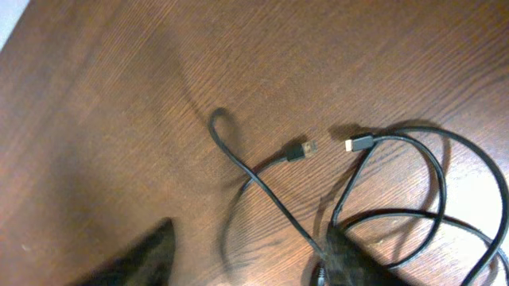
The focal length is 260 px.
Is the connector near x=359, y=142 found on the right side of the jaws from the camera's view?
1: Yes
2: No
1

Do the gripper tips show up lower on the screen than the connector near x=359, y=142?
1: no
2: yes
2

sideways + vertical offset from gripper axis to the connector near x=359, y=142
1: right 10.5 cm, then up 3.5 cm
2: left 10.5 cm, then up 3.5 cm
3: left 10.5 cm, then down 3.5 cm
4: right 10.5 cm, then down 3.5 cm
4

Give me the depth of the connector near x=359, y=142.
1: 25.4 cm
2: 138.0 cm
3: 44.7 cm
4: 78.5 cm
1

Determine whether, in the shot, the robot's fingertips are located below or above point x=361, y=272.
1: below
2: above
2

